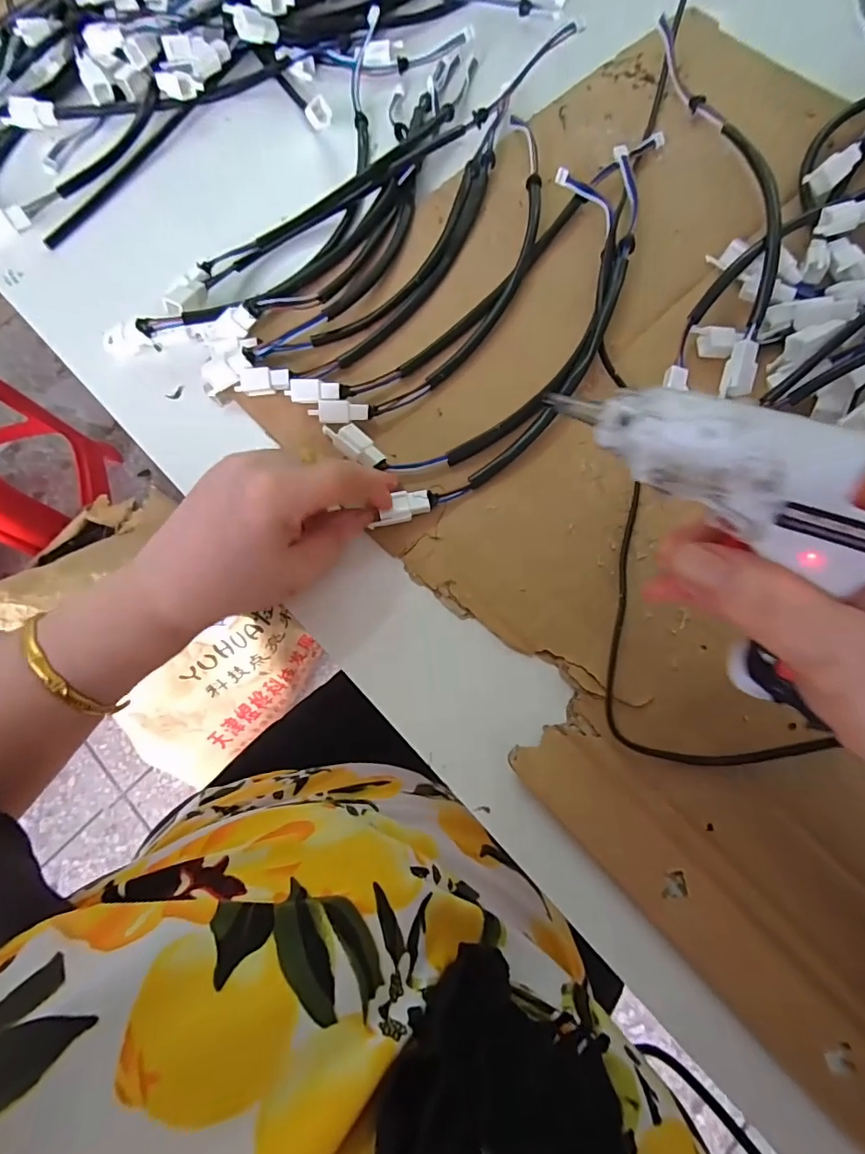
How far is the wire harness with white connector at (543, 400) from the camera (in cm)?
33.0
